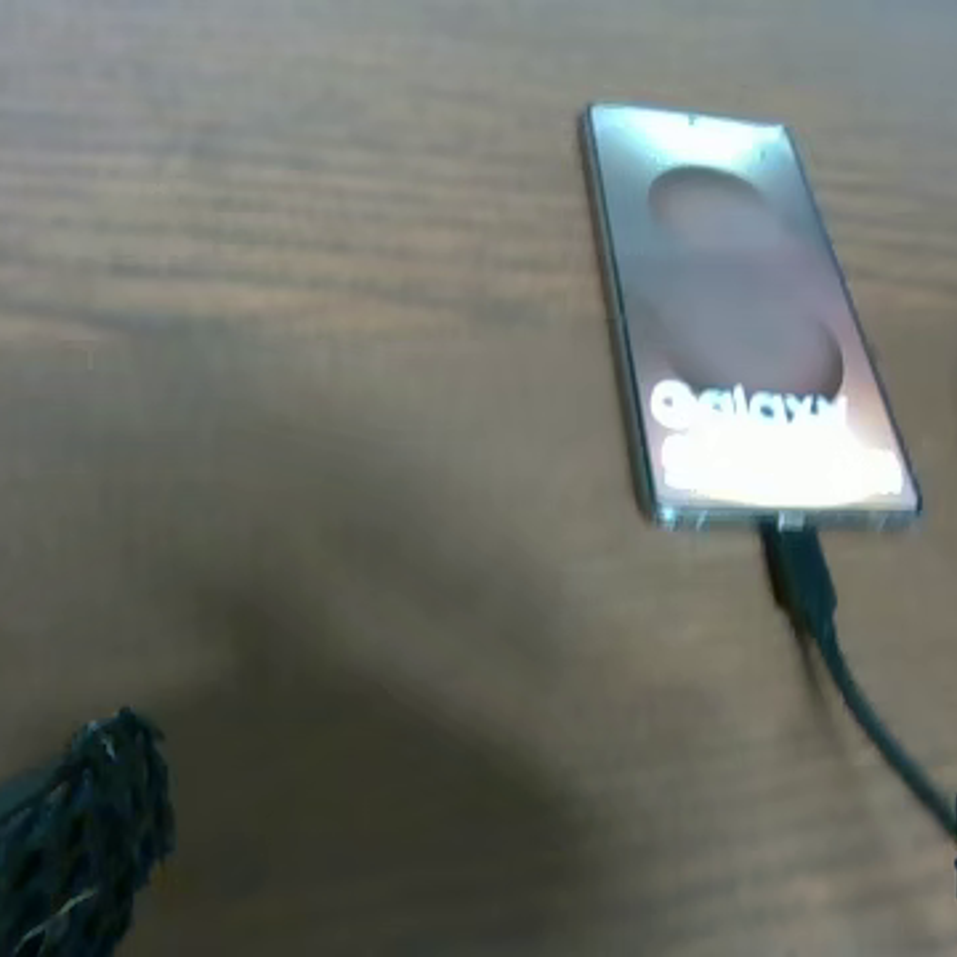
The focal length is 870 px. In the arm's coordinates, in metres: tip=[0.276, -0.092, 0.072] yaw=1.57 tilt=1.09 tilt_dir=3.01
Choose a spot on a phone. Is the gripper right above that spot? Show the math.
Phone: at (758, 413)
Going straight down, the gripper lands at: (455, 905)
Offset right in the image ≈ 0.070 m
Offset up in the image ≈ 0.121 m
Image right, in the arm's axes = (cos(yaw), sin(yaw)) = (cos(1.57), sin(1.57)) = (0.001, 1.000)
Image up, in the arm's axes = (-sin(yaw), cos(yaw)) = (-1.000, 0.001)
Move = offset right × image right + offset up × image up = 0.070 × (0.001, 1.000) + 0.121 × (-1.000, 0.001) = (-0.121, 0.070) m
Target = tip + move = (0.276, -0.092) + (-0.121, 0.070) = (0.155, -0.022) m
Length of the move = √((-0.121)² + 0.070²) = 0.140 m
Lined up (within 0.02 m)? 0.140 ≥ 0.02, so no
